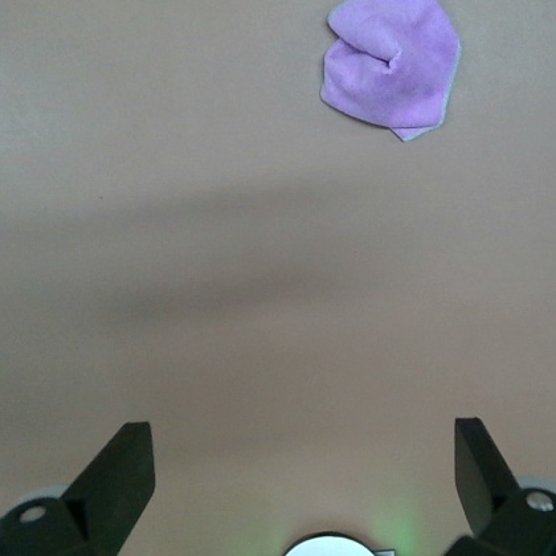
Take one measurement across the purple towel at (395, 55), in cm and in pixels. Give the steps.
Actual size ≈ 12.9 cm
Opposite edges: (336, 41), (454, 70)
Apparent size = √((454 - 336)² + (70 - 41)²) = 122 px
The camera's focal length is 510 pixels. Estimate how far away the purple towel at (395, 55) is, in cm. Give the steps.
Distance = focal length · actual size / apparent size = 510 · 12.9 / 122 = 53.9 cm
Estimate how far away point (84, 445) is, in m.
0.66
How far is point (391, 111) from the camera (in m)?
0.55
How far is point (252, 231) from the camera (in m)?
0.59
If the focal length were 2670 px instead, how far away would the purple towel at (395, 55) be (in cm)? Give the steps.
Distance = focal length · actual size / apparent size = 2670 · 12.9 / 122 = 282.3 cm
